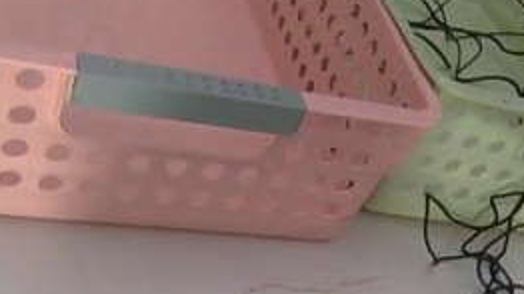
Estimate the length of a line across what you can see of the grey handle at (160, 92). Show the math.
Physical span ≈ 7.7 cm
Edges: (77, 79), (302, 116)
Apparent span = sqrt((302 - 77)^2 + (116 - 79)^2) = 228 px
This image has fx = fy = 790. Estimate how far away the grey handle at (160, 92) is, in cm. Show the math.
Depth = focal length * physical span / apparent span = 790 * 7.7 / 228 = 26.7 cm
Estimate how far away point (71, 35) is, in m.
0.393
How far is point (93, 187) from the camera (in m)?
0.292
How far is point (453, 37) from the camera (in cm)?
54.6
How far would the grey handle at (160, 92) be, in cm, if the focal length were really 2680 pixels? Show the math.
Depth = focal length * physical span / apparent span = 2680 * 7.7 / 228 = 90.5 cm
